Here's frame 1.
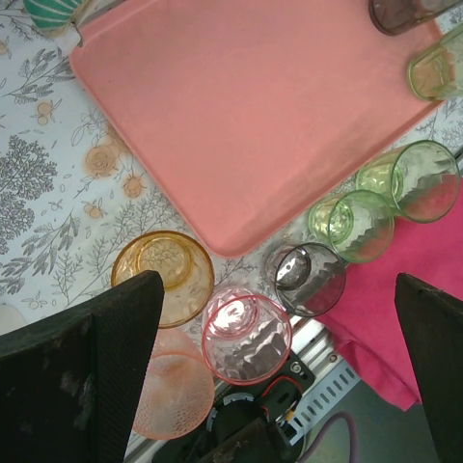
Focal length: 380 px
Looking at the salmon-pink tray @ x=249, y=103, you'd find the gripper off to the right in this shot.
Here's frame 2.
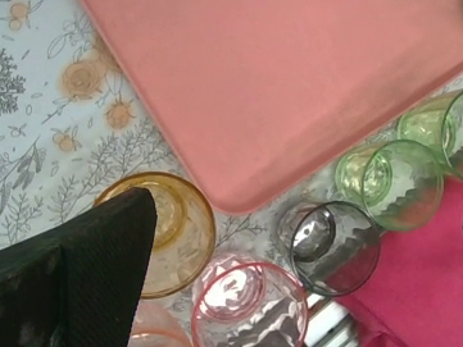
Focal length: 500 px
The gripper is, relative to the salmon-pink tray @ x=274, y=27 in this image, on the right.
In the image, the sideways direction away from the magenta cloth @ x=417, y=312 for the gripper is left.
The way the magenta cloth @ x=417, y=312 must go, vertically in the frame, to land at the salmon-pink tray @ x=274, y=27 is up.
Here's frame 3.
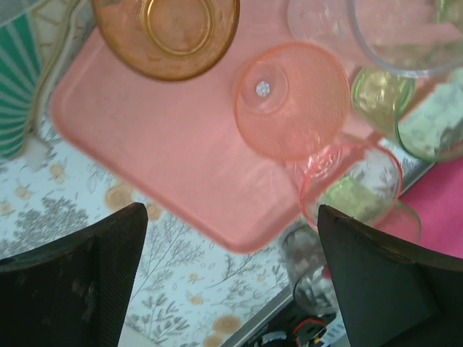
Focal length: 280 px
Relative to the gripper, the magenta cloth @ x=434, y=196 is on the right.
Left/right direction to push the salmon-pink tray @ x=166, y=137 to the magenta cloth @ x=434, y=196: right.
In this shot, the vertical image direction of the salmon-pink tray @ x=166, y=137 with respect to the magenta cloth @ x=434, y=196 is up.
